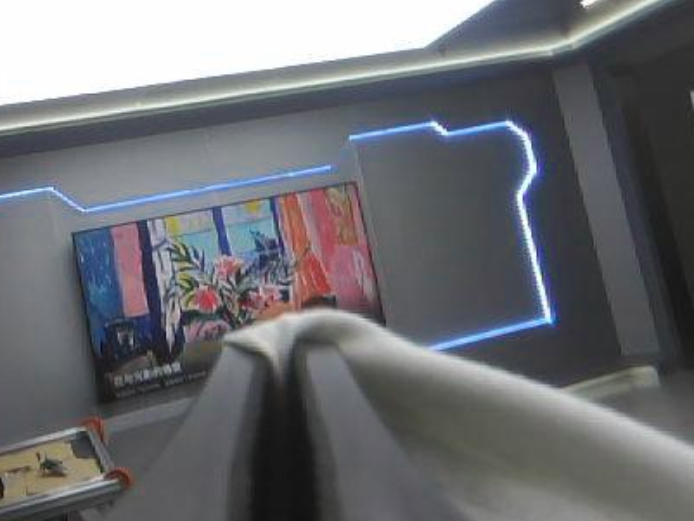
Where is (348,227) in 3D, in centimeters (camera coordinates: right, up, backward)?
(0.9, 17.4, -452.9)

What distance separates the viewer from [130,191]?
13.790 ft

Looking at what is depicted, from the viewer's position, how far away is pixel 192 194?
4.291m

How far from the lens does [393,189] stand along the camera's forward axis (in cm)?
469.9

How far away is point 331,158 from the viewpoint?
4557 mm

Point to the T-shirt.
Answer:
(509, 443)

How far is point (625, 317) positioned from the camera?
499.2 centimetres

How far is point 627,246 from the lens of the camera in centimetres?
492.4

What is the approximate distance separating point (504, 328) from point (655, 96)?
1.677 metres

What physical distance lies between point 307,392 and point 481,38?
4.860 m

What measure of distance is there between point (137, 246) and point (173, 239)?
0.179m

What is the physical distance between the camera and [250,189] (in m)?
4.370

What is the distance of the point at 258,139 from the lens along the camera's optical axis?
4429mm

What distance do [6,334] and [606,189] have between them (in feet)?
10.930

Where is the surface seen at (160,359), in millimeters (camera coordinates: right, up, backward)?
(-891, -470, -4087)
